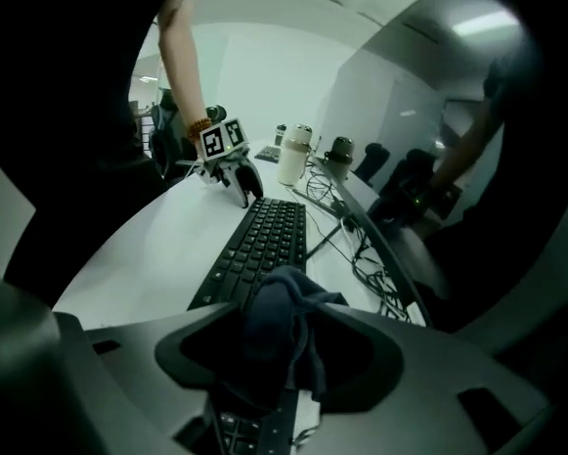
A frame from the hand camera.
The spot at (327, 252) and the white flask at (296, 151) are 35.3 centimeters apart.
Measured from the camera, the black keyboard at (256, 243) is 23.3 centimeters away.
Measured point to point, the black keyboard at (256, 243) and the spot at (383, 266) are 26.8 centimeters apart.
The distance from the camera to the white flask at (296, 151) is 45.9 centimeters.
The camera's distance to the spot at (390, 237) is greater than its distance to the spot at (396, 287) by 2.6 centimeters.
